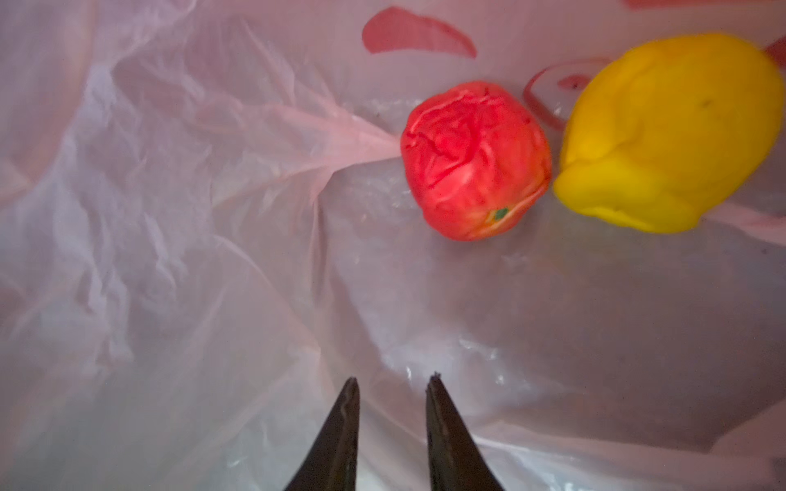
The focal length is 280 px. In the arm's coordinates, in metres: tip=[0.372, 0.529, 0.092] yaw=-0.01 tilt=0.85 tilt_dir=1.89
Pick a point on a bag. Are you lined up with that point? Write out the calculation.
Bag: at (590, 328)
Spot straight below the gripper: (428, 372)
Gap right in the image: about 0.084 m
Gap up in the image: about 0.021 m
Image right, in the arm's axes = (cos(yaw), sin(yaw)) = (cos(-0.01), sin(-0.01)) = (1.000, -0.010)
Image up, in the arm's axes = (-sin(yaw), cos(yaw)) = (0.010, 1.000)
Move = gap right * image right + gap up * image up = 0.084 * (1.000, -0.010) + 0.021 * (0.010, 1.000) = (0.084, 0.020) m
Goal = tip + move = (0.372, 0.529) + (0.084, 0.020) = (0.456, 0.549) m
Length of the move = sqrt(0.084^2 + 0.020^2) = 0.086 m
Lined up (within 0.02 m)? 0.086 >= 0.02, so no
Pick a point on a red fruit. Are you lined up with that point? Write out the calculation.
Red fruit: at (476, 152)
Spot straight below the gripper: (428, 372)
Gap right in the image: about 0.039 m
Gap up in the image: about 0.092 m
Image right, in the arm's axes = (cos(yaw), sin(yaw)) = (cos(-0.01), sin(-0.01)) = (1.000, -0.010)
Image up, in the arm's axes = (-sin(yaw), cos(yaw)) = (0.010, 1.000)
Move = gap right * image right + gap up * image up = 0.039 * (1.000, -0.010) + 0.092 * (0.010, 1.000) = (0.040, 0.092) m
Goal = tip + move = (0.372, 0.529) + (0.040, 0.092) = (0.412, 0.621) m
Length of the move = sqrt(0.040^2 + 0.092^2) = 0.100 m
Lined up (within 0.02 m)? 0.100 >= 0.02, so no
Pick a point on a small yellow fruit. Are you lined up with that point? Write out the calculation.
Small yellow fruit: at (672, 130)
Spot straight below the gripper: (428, 372)
Gap right in the image: about 0.105 m
Gap up in the image: about 0.082 m
Image right, in the arm's axes = (cos(yaw), sin(yaw)) = (cos(-0.01), sin(-0.01)) = (1.000, -0.010)
Image up, in the arm's axes = (-sin(yaw), cos(yaw)) = (0.010, 1.000)
Move = gap right * image right + gap up * image up = 0.105 * (1.000, -0.010) + 0.082 * (0.010, 1.000) = (0.106, 0.081) m
Goal = tip + move = (0.372, 0.529) + (0.106, 0.081) = (0.478, 0.610) m
Length of the move = sqrt(0.106^2 + 0.081^2) = 0.133 m
Lined up (within 0.02 m)? 0.133 >= 0.02, so no
